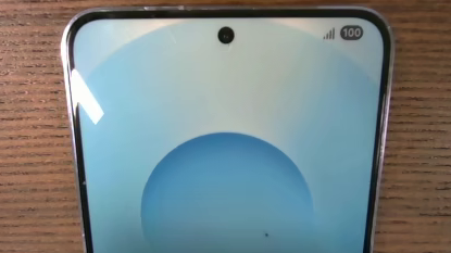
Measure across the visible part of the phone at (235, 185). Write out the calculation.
Actual size ≈ 7.0 cm
Edges: (78, 185), (377, 185)
Size in pixels = 377 − 78 = 299 px
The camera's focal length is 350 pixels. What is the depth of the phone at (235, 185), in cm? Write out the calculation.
Depth = focal length × actual size / size in pixels = 350 × 7.0 / 299 = 8.2 cm
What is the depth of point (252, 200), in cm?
8.2
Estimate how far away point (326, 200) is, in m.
0.082
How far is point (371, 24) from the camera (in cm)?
7.4
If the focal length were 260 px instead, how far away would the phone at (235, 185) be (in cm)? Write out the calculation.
Depth = focal length × actual size / size in pixels = 260 × 7.0 / 299 = 6.1 cm
